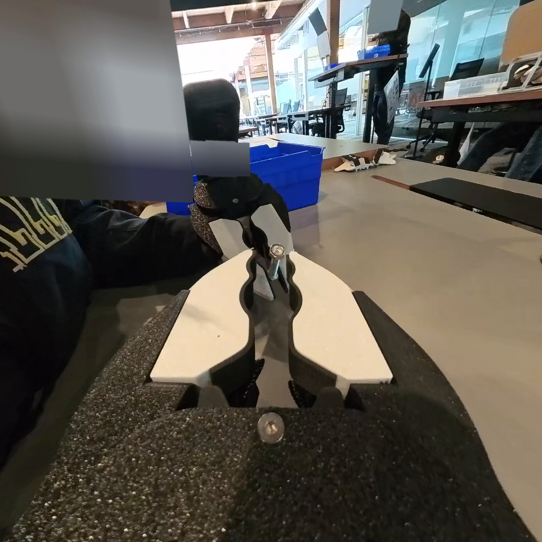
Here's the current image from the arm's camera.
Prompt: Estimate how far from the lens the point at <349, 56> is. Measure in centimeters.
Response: 484.0 cm.

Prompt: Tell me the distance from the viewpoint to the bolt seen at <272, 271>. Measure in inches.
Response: 6.8 in.

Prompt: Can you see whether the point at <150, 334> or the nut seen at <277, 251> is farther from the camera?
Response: The nut seen at <277, 251>.

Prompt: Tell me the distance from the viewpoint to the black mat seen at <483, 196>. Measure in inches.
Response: 15.4 in.

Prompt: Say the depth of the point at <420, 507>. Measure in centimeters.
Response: 3.8 cm.

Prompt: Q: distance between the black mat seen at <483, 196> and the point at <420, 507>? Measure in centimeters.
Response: 52.0 cm.

